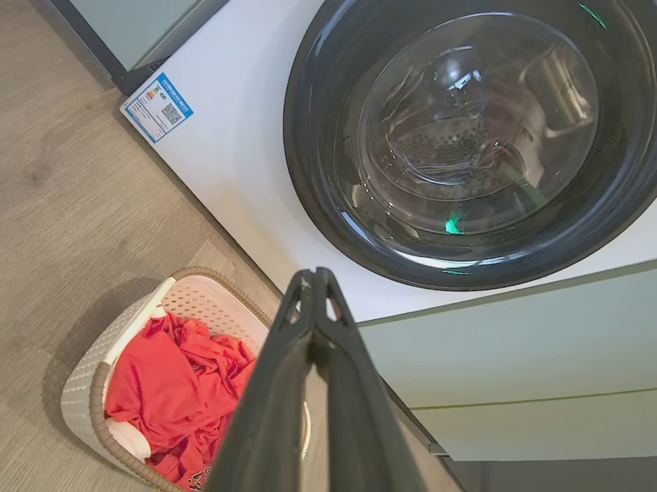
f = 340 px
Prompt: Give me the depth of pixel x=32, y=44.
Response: Somewhere near 46.9 cm.

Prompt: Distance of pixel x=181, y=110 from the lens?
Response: Roughly 50.6 cm.

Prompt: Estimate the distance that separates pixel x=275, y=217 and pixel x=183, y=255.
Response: 17.6 cm or so.

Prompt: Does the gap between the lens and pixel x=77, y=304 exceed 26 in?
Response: No

